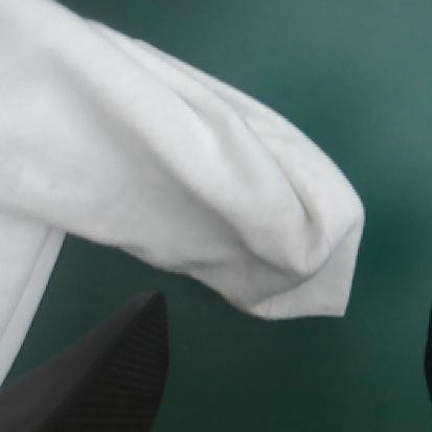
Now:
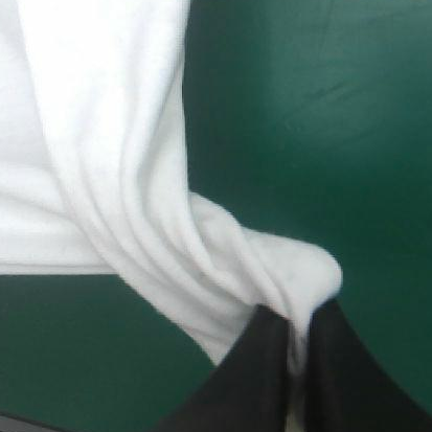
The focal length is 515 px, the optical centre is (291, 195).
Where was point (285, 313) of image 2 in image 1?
moved
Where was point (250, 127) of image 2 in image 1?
out of view
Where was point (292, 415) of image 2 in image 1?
on the gripper
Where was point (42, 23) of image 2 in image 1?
out of view
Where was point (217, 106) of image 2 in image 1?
out of view
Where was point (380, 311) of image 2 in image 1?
out of view
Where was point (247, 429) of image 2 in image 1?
on the gripper
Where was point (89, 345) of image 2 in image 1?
out of view
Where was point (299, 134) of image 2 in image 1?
out of view
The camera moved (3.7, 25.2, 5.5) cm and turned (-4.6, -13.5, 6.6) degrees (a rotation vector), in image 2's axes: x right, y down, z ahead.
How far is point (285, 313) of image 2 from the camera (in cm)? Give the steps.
In image 1: it moved, so can't triangulate
Depth ≈ 10.6 cm
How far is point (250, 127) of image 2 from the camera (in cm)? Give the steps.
In image 1: out of view, so can't triangulate
Depth ≈ 17.2 cm
